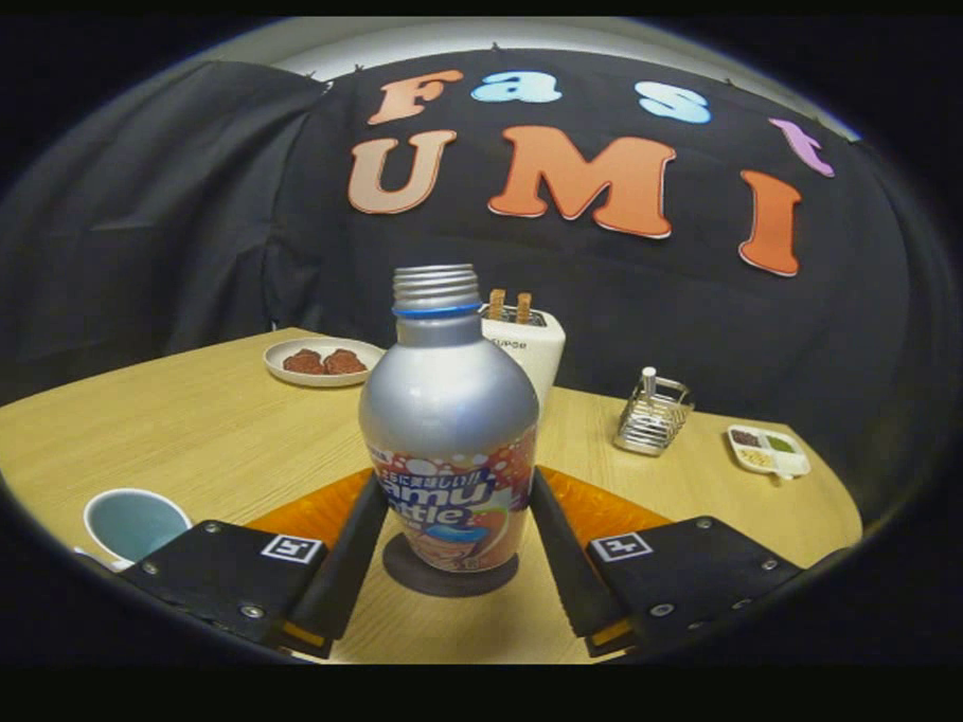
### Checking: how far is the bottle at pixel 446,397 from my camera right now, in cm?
10.2cm.

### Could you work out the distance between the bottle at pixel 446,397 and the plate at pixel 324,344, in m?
It's about 0.568m.

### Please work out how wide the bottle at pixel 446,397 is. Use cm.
It measures about 6.0cm.

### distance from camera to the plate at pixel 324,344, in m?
0.618m from the camera.

